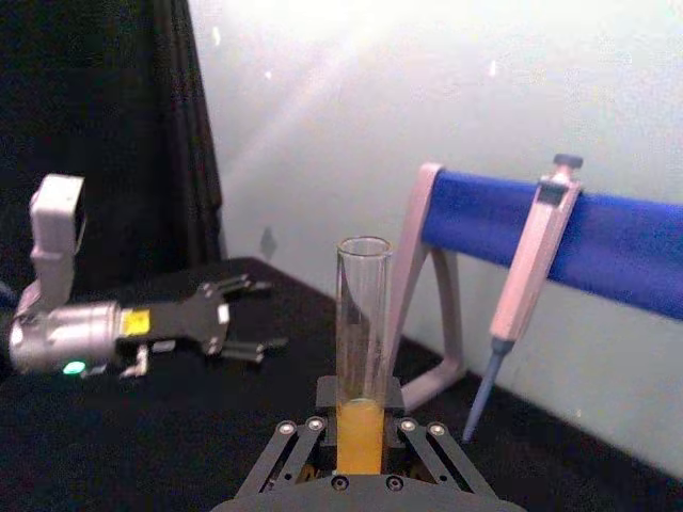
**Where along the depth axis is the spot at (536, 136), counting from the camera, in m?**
around 0.42 metres

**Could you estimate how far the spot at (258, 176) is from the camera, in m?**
around 0.85 metres

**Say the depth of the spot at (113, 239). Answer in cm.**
around 90 centimetres

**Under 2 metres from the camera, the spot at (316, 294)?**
yes

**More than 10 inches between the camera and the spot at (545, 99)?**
yes

